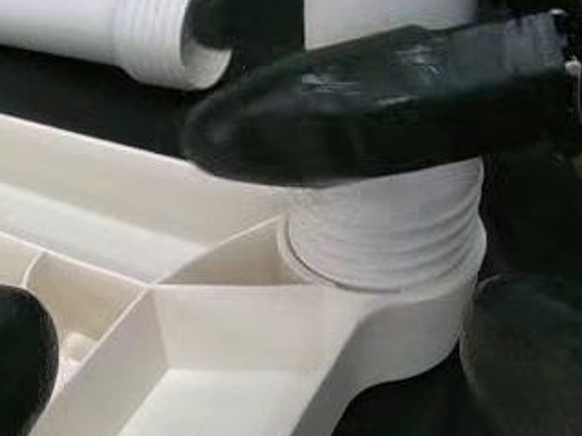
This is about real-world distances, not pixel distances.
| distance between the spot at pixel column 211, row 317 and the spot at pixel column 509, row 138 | 0.08 m |
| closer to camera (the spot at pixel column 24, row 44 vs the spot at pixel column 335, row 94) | The spot at pixel column 335, row 94 |
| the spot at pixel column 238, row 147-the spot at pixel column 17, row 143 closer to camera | The spot at pixel column 238, row 147 |
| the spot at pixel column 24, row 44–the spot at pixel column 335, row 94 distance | 0.24 m |
